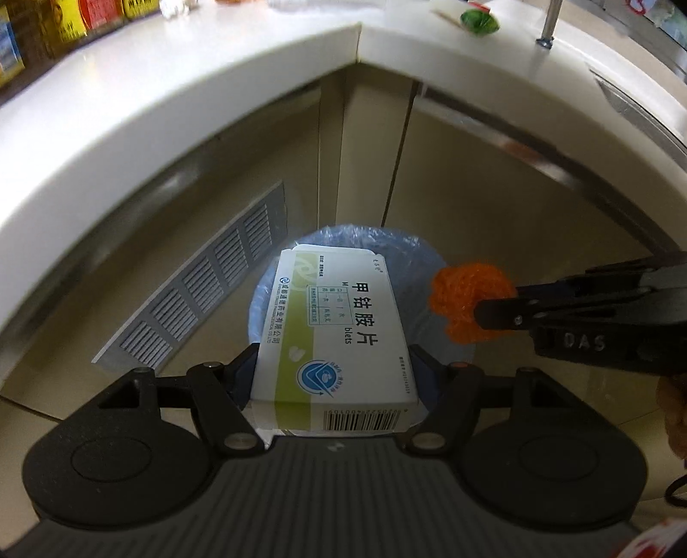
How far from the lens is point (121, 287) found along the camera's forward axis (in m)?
0.179

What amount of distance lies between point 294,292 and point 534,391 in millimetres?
128

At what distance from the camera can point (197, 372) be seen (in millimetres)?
93

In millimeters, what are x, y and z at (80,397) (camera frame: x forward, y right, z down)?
(173, -194, 95)

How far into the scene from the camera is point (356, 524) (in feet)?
0.128

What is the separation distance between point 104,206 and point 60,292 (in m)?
0.059

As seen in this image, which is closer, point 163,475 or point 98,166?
point 163,475

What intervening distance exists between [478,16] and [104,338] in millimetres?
434

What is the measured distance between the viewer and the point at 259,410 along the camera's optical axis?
11.7 centimetres

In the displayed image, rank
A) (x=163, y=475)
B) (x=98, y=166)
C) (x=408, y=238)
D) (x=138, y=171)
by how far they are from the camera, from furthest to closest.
(x=408, y=238) > (x=138, y=171) > (x=98, y=166) > (x=163, y=475)

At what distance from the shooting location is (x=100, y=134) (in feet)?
0.344

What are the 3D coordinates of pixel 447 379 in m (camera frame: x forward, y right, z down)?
(0.100, 0.038, 0.036)

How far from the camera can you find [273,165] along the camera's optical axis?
0.261 m

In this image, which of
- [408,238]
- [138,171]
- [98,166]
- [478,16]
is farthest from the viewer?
[408,238]

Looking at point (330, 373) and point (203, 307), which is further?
point (203, 307)

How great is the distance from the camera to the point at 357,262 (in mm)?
202

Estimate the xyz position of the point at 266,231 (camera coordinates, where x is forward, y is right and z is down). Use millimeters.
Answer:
(310, -67, -41)

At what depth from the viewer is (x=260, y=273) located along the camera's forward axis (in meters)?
0.343

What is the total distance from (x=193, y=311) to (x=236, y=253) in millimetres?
66

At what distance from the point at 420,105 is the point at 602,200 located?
0.598 ft

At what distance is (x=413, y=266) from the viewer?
0.390m

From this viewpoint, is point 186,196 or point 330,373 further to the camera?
point 186,196

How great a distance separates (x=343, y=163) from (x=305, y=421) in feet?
1.030
